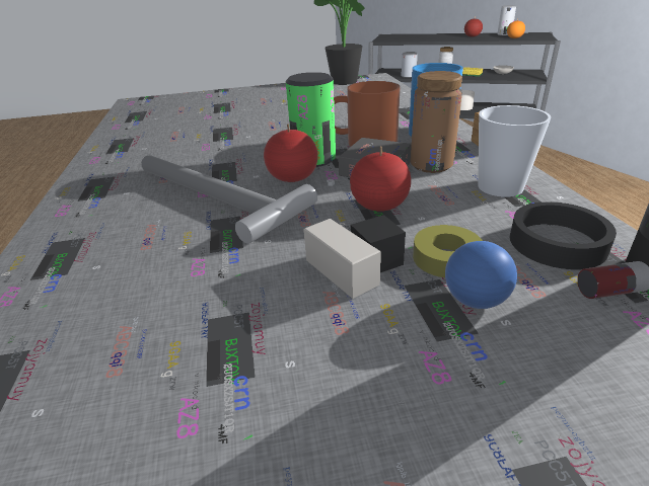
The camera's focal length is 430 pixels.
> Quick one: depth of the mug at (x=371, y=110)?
651 millimetres
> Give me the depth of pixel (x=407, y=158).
620 millimetres
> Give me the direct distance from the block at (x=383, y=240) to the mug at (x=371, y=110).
318 millimetres
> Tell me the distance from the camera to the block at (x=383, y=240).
401 millimetres
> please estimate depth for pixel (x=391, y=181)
480 millimetres
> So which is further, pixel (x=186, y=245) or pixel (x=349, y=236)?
pixel (x=186, y=245)
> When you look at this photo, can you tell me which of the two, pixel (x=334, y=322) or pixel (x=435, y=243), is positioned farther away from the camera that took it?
pixel (x=435, y=243)
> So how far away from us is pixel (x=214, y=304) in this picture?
393 millimetres
